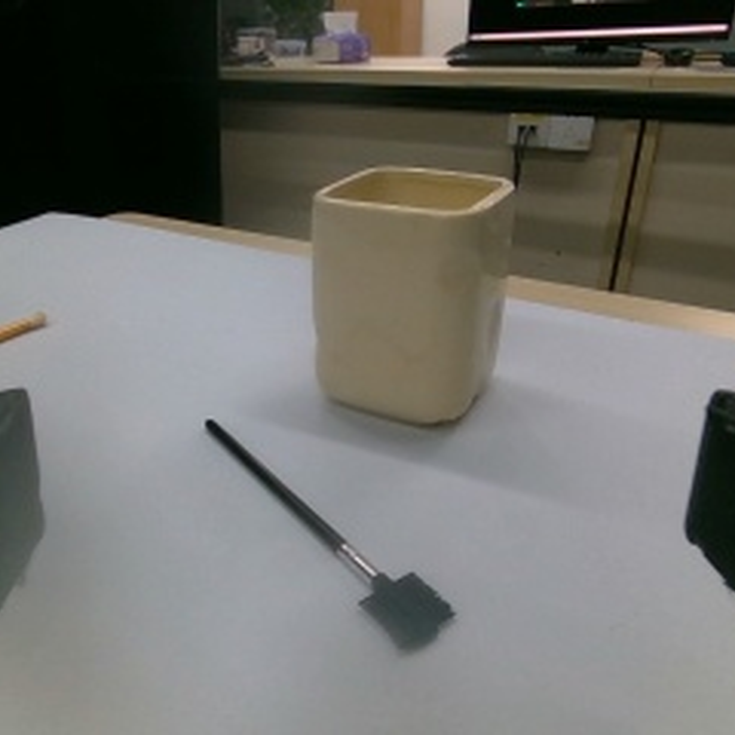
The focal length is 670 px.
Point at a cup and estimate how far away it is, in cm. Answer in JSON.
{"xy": [414, 225], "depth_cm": 28.2}
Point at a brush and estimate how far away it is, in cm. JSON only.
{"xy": [405, 604], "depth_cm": 22.9}
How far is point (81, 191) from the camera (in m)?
1.606
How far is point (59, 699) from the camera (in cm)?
20.4
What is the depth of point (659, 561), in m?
0.248
